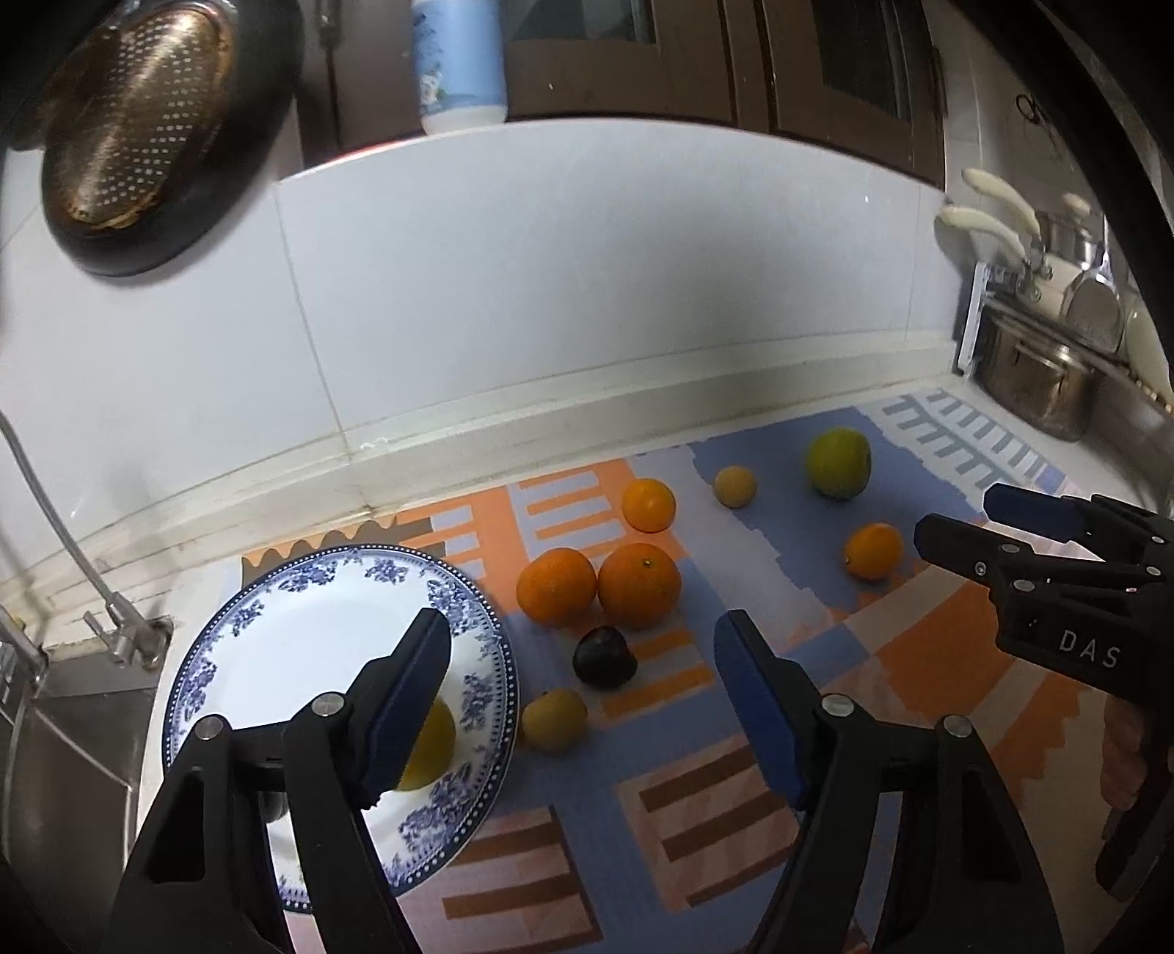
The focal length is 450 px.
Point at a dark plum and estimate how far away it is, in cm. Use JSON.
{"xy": [604, 654], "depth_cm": 18.3}
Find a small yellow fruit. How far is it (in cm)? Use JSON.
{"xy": [553, 719], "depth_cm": 16.0}
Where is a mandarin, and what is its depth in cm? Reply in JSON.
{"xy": [649, 505], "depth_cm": 25.7}
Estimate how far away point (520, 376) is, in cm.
31.0
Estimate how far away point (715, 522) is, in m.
0.270
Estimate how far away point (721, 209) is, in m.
0.274
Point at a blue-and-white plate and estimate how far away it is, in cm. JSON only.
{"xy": [307, 623], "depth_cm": 22.2}
